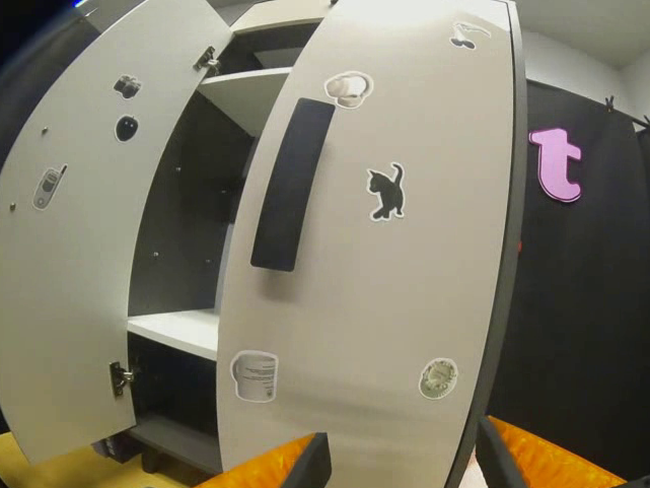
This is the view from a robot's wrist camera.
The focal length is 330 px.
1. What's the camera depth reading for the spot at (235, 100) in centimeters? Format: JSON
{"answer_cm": 53.5}
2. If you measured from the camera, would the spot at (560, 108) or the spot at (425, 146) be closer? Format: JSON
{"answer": "spot at (425, 146)"}
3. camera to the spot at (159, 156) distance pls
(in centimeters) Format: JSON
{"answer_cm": 42.8}
